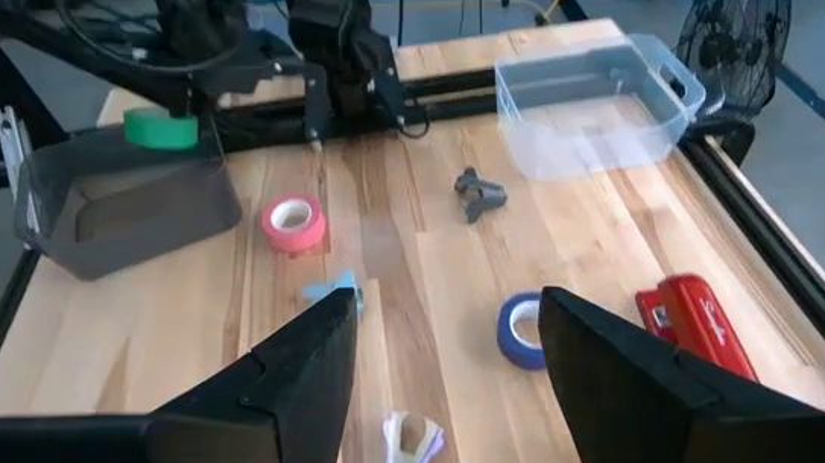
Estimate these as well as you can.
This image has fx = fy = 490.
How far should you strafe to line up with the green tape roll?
left by 23.4 cm

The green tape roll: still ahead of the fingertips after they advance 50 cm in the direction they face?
no

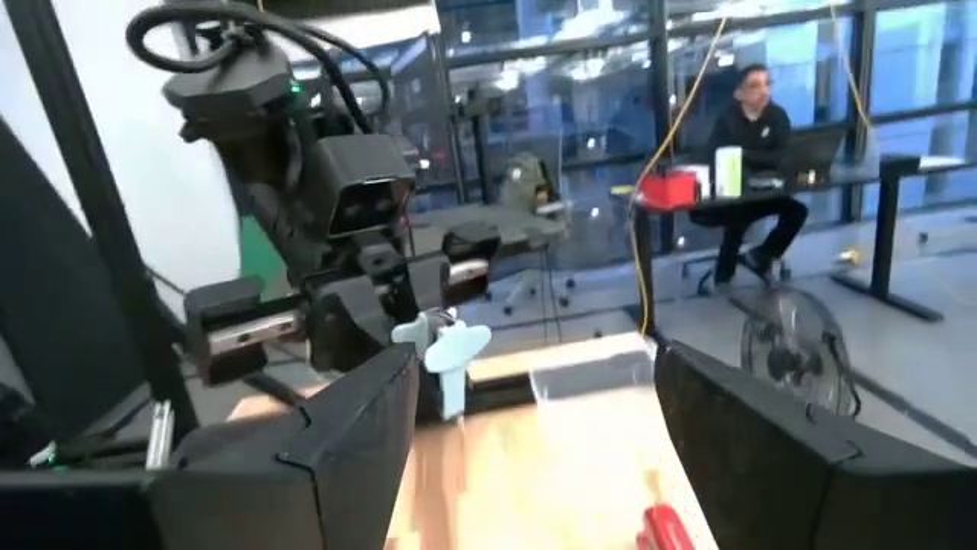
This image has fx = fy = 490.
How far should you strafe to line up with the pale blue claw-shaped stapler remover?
left by 3.2 cm

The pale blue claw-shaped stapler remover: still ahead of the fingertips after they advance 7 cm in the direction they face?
yes

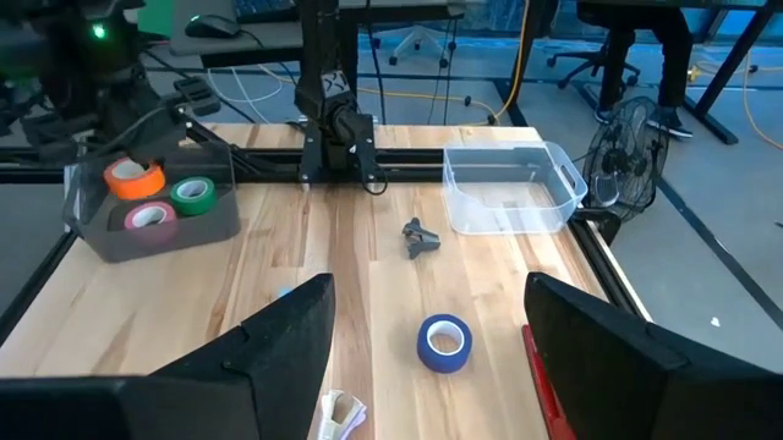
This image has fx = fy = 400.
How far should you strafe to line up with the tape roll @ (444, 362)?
right by 4.1 cm

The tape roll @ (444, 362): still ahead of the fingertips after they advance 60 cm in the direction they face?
no

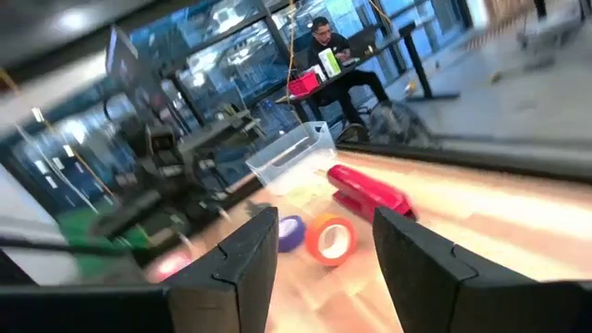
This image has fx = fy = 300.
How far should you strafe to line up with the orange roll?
right by 2.7 cm

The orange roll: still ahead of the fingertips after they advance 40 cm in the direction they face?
no

